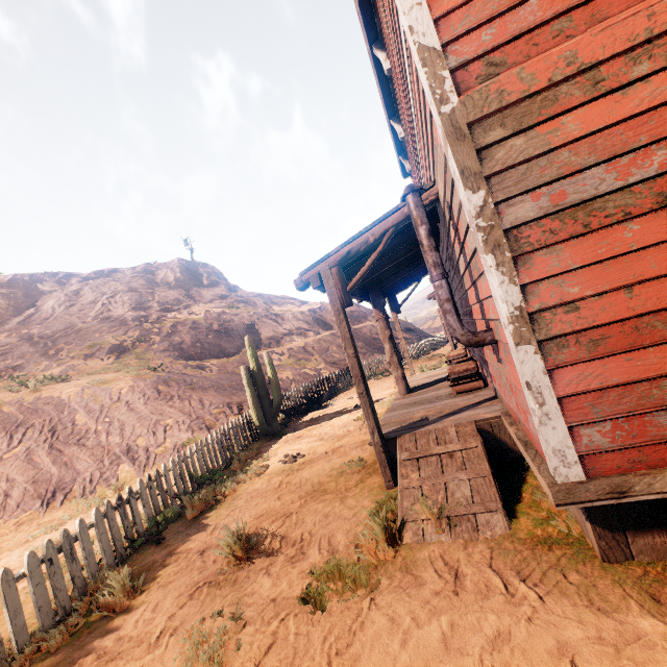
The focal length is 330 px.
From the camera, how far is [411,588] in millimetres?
2818

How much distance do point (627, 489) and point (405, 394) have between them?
5382 mm

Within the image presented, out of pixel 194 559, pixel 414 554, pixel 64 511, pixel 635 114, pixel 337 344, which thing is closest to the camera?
pixel 635 114

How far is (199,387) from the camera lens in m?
15.3

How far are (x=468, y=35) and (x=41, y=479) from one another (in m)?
13.5

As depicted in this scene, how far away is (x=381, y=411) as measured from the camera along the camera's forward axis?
9828 mm

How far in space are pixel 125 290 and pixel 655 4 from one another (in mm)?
42462

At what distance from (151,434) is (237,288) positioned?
1485 inches

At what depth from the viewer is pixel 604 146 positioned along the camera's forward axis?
7.47ft

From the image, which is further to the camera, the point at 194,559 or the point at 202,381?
the point at 202,381

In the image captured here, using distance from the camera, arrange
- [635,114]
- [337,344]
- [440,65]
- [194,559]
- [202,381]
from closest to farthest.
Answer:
[635,114] < [440,65] < [194,559] < [202,381] < [337,344]

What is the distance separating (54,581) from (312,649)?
349 centimetres

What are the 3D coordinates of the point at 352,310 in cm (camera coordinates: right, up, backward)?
(200, 243, -3459)

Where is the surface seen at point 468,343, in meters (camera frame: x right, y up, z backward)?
(1.41, -0.10, -3.48)

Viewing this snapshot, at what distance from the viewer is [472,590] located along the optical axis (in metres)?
2.59

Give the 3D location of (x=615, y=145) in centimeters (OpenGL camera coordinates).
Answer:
(191, 127, -226)

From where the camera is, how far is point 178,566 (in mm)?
4328

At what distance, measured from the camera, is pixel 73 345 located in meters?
24.6

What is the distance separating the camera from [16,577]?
3.62 m

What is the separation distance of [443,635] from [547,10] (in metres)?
4.40

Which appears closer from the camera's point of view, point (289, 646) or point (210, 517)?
point (289, 646)

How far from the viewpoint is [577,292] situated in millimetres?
2354
